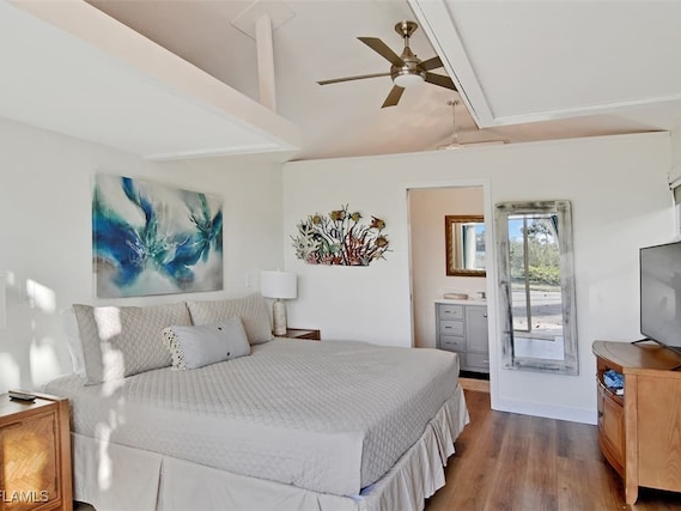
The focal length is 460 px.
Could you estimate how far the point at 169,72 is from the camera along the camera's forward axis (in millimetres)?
1946

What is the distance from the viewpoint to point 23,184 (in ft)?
8.67

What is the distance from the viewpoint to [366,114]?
168 inches

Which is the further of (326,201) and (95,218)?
(326,201)

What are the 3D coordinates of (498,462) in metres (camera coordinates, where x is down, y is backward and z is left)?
(1.38, -3.03, -1.05)

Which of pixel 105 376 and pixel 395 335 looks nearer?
pixel 105 376

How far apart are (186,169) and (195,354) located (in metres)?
1.60

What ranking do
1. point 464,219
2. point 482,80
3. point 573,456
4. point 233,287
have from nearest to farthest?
point 482,80
point 573,456
point 233,287
point 464,219

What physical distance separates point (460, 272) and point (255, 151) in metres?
3.56

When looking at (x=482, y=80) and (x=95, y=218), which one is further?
(x=95, y=218)

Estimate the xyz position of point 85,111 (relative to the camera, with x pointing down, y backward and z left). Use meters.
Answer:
(-0.74, -2.40, 1.32)

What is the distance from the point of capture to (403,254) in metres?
4.52

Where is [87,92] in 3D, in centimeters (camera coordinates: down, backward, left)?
(-74, -210, 114)

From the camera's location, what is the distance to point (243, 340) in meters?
3.37

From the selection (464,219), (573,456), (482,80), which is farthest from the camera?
(464,219)

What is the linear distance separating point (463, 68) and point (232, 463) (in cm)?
199

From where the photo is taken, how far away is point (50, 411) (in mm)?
2309

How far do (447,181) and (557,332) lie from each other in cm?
166

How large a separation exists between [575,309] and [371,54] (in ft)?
8.76

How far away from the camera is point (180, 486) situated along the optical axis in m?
2.13

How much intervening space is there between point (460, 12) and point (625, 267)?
10.1ft

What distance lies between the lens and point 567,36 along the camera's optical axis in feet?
5.49

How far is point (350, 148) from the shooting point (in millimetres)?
4827
